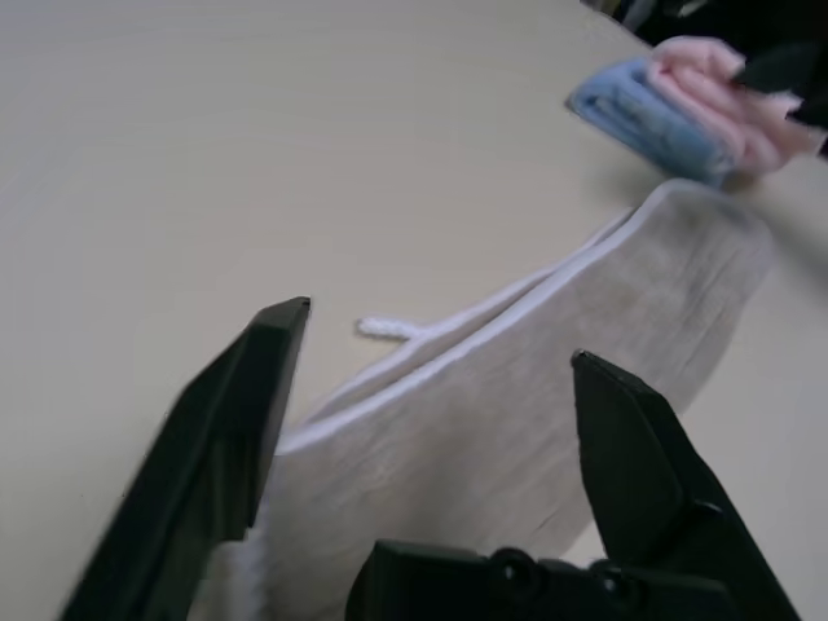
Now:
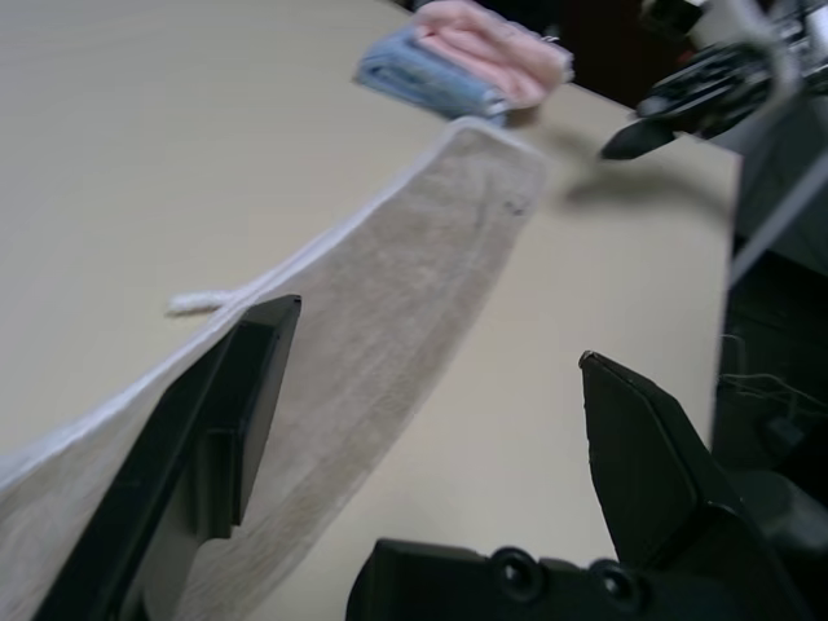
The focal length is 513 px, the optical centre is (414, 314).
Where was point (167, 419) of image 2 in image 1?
on the gripper
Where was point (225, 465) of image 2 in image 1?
on the gripper
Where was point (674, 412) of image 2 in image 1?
on the gripper
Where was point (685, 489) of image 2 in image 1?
on the gripper
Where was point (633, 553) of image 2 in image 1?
on the gripper
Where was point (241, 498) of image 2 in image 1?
on the gripper
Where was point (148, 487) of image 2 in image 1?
on the gripper
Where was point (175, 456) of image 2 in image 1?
on the gripper
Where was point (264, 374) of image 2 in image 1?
on the gripper
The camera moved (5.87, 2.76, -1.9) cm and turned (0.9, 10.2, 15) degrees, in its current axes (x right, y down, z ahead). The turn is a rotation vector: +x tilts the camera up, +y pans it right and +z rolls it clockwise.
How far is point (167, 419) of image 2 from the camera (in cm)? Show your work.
Match in image 1: it moves with the camera, so can't triangulate
Depth ≈ 7.6 cm
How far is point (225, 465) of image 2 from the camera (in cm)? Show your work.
Match in image 1: it moves with the camera, so can't triangulate
Depth ≈ 7.8 cm
